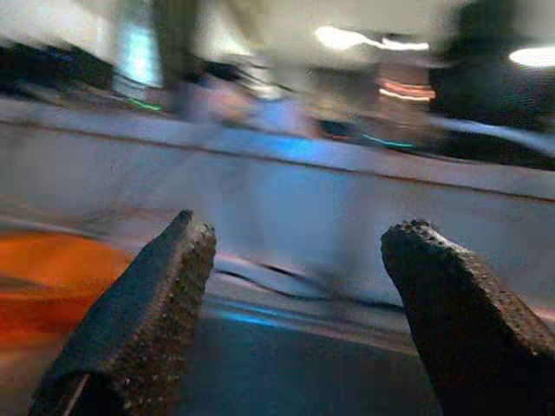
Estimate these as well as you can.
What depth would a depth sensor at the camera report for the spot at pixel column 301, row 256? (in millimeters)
494 mm
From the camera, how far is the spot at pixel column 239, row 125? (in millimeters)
513 mm
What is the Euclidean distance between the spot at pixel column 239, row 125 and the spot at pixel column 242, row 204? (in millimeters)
119 mm
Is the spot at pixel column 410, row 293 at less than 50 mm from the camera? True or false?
false
